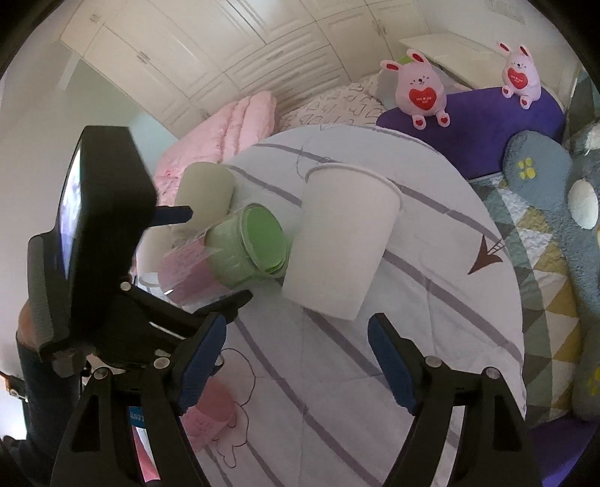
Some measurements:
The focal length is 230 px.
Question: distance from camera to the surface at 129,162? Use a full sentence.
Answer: The range from the camera to the surface at 129,162 is 6.7 cm.

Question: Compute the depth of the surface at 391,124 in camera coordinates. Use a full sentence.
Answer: Looking through the camera, the surface at 391,124 is about 41.1 cm away.

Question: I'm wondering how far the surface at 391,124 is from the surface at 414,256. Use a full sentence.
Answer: Measured point to point, the surface at 414,256 and the surface at 391,124 are 40.7 cm apart.

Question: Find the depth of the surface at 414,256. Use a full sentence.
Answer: From where the picture was taken, the surface at 414,256 is about 15.0 cm away.

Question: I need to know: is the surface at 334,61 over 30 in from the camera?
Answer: Yes.

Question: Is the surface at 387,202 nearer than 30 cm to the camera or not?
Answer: Yes.

